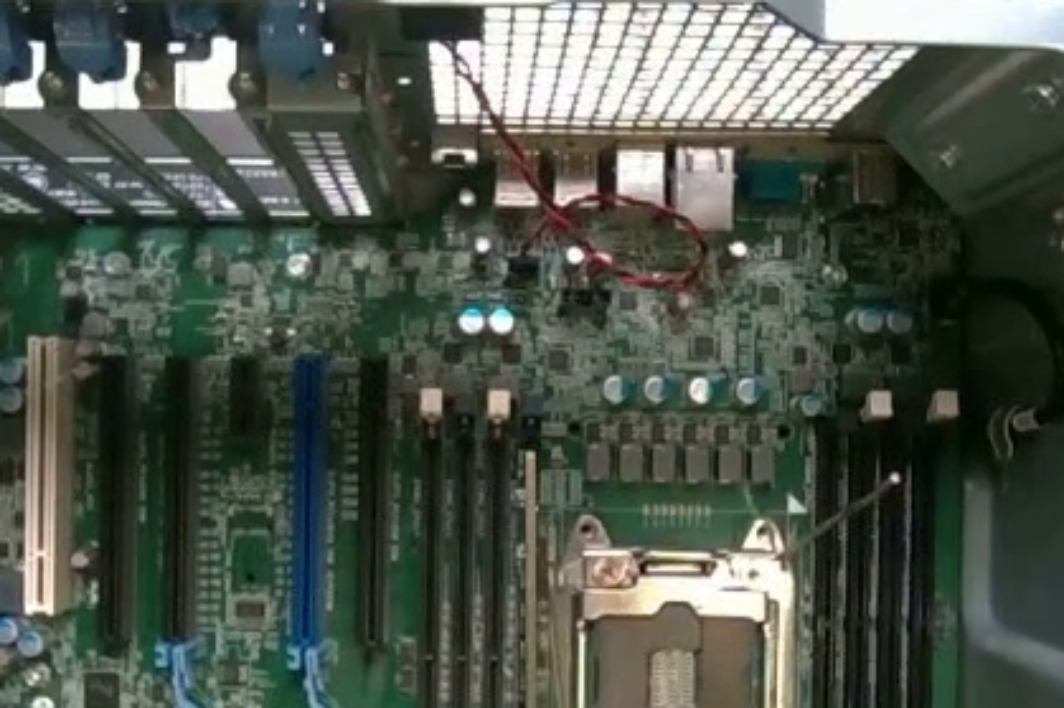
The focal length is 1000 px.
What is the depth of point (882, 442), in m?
0.315
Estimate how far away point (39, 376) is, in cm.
30.5
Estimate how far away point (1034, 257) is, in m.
0.276
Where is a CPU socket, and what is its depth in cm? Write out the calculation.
Pixel: (681, 635)
Opposite edges: (574, 676), (792, 682)
Size in the image = sqrt((792 - 574)^2 + (682 - 676)^2) = 218 px
Real size: about 7.0 cm
Distance = focal length * real size / size in the image = 1000 * 7.0 / 218 = 32.1 cm
